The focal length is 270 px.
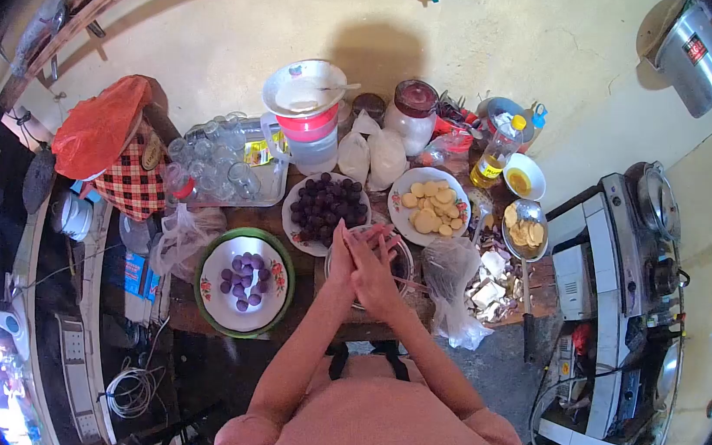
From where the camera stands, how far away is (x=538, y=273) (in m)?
0.63

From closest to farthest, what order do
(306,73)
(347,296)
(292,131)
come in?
(347,296) < (306,73) < (292,131)

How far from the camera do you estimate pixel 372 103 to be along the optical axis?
0.64 meters

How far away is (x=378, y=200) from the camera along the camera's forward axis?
691mm

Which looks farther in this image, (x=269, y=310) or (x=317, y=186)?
(x=317, y=186)

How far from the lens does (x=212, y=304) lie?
1.707ft

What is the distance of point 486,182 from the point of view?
673 millimetres

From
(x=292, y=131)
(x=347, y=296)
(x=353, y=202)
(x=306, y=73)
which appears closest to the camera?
(x=347, y=296)

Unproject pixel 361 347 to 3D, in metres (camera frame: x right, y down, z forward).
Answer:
(0.025, 0.595, 1.183)

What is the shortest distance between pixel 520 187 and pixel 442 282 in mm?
417

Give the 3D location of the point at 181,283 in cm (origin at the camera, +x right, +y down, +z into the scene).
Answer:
(-88.1, 30.6, 111.6)

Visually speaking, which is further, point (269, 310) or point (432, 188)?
point (432, 188)

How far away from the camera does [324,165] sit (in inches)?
25.50

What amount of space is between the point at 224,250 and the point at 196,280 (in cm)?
10.2

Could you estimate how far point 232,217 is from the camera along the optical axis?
2.232 feet

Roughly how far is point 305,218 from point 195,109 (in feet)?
1.68

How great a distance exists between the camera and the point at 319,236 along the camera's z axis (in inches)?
23.78

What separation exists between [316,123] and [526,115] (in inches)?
24.09

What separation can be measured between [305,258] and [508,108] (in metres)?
0.68

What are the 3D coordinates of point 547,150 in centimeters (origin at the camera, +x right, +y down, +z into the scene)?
(73.5, -27.9, 81.1)

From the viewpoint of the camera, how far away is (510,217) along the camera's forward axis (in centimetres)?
60.0

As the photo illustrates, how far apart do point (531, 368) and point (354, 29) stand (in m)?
1.89

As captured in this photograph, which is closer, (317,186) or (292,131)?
(292,131)
